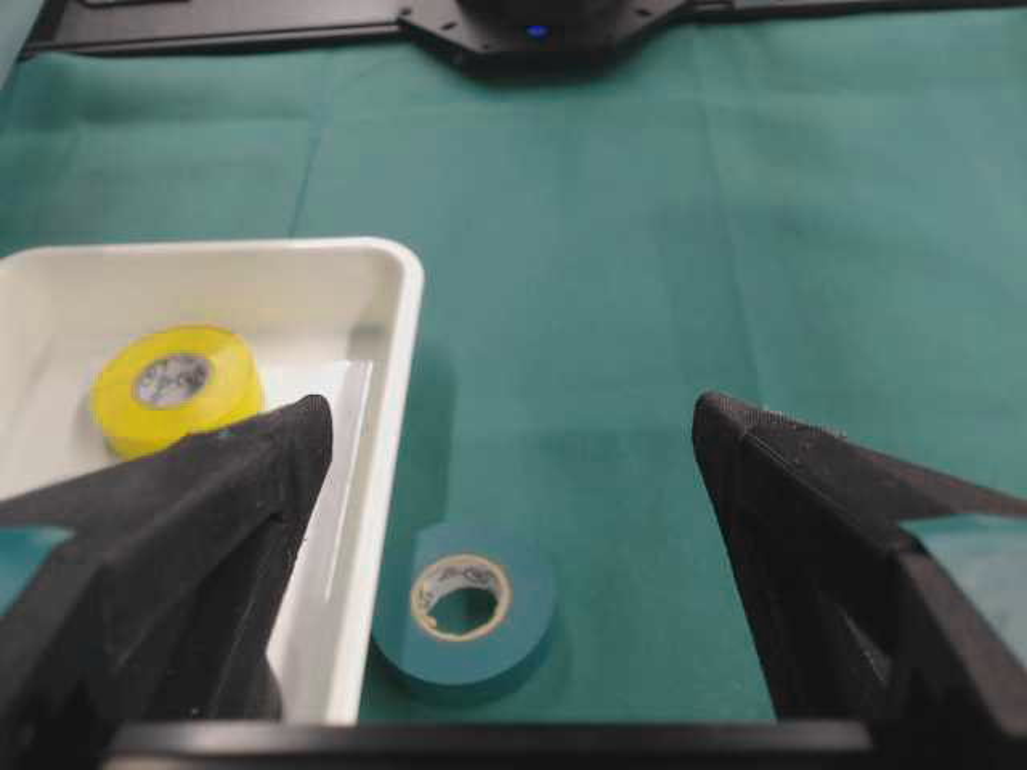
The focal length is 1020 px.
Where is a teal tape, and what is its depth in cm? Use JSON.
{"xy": [475, 666], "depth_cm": 35.9}
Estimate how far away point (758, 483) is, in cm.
13.4
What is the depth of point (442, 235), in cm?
55.9
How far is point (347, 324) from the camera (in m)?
0.50
